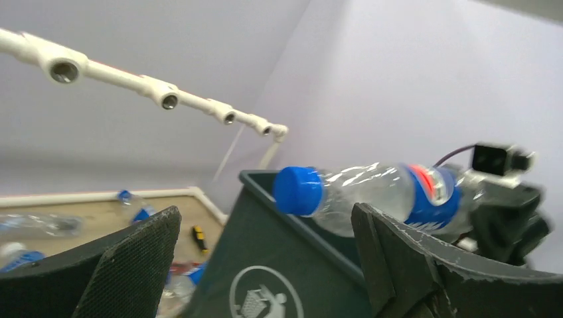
### To crop this photo so the blue-labelled bottle near (427, 195) is cut out but the cap near (298, 185) stays in, which side should be trimmed: left or right?
right

### Suppose the planner mirrors the frame horizontally. Which side, right or left, holds the blue-labelled bottle near (427, 195)?
left

